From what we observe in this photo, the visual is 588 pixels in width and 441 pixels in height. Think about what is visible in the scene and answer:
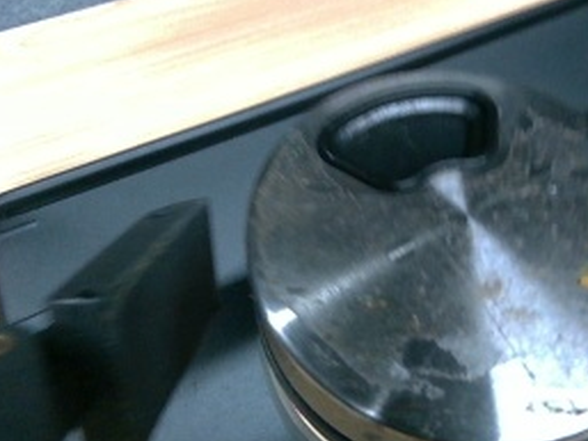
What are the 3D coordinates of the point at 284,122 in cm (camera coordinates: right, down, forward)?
(-0.4, -4.9, 25.0)

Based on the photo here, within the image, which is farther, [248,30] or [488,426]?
[248,30]

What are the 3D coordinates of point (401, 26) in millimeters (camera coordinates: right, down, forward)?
(64, -115, 287)

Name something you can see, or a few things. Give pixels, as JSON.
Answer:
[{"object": "metal-lidded jar", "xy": [465, 293]}]

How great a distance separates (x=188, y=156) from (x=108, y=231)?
0.049m

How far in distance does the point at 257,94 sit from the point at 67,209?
0.103 meters

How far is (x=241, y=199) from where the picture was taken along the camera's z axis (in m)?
0.224

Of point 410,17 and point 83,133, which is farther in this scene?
point 410,17

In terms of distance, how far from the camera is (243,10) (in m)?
0.302

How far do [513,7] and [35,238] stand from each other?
289 mm

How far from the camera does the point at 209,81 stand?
268 millimetres

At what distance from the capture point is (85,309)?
73 mm

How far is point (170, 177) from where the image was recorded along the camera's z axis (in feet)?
0.769

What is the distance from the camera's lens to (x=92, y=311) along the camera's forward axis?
0.240 feet

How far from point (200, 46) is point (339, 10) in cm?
8.5

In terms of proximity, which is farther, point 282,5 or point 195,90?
point 282,5

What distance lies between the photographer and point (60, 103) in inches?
10.33

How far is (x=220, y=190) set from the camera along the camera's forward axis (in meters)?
0.228
